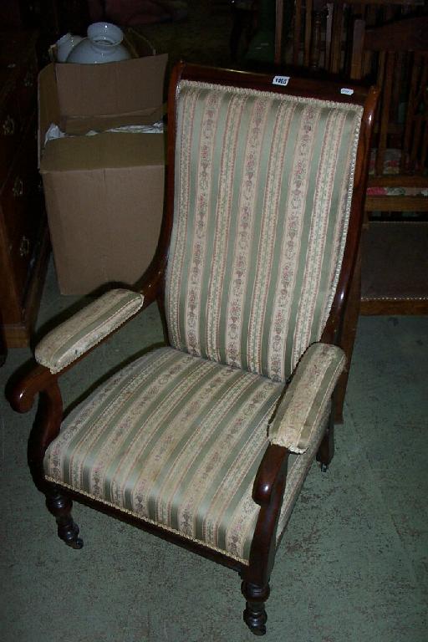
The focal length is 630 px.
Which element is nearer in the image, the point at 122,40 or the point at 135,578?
the point at 135,578

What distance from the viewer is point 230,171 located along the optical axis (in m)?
1.50

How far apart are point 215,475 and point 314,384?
11.5 inches

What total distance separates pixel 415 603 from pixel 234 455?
0.67m

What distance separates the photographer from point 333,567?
172cm

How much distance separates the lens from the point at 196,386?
1583 mm

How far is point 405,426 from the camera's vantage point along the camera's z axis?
2.11 metres

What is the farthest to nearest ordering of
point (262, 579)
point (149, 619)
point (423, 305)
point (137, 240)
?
point (137, 240), point (423, 305), point (149, 619), point (262, 579)

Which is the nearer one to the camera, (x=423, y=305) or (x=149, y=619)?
(x=149, y=619)

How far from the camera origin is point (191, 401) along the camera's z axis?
1.54 m

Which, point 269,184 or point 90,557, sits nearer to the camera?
point 269,184

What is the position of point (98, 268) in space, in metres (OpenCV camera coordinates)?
(-0.49, -0.22, 2.70)

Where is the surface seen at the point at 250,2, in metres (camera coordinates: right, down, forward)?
(0.27, -2.35, 4.68)

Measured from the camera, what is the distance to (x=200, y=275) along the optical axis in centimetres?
162

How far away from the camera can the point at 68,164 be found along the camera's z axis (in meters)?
2.44

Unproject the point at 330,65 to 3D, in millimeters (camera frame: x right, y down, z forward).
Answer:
(409, -896, 2225)

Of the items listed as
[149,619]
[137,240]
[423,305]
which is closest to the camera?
[149,619]

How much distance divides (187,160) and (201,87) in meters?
0.17

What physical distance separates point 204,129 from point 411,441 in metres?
1.22

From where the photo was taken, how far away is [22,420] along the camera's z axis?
2.19 metres

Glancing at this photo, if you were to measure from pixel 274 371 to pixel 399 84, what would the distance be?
1.55 meters

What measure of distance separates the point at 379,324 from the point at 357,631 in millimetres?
1298

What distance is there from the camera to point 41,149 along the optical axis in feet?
8.52
